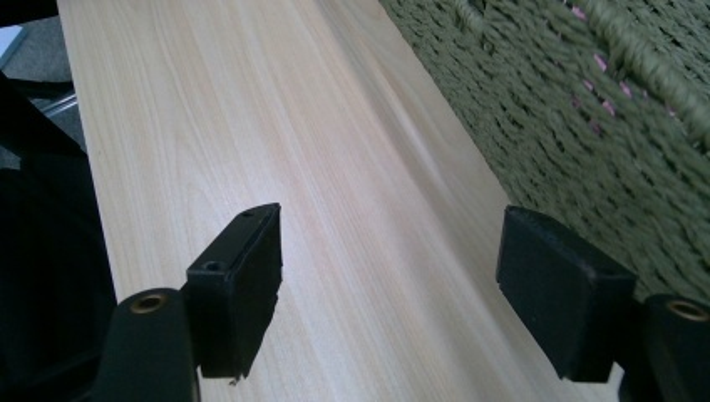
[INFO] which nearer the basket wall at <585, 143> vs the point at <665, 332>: The point at <665, 332>
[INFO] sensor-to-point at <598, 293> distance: 7 centimeters
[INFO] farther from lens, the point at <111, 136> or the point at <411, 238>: The point at <111, 136>
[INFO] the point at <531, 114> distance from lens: 15 centimeters
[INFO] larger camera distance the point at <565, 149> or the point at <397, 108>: The point at <397, 108>
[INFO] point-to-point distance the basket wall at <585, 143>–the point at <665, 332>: 9 centimeters
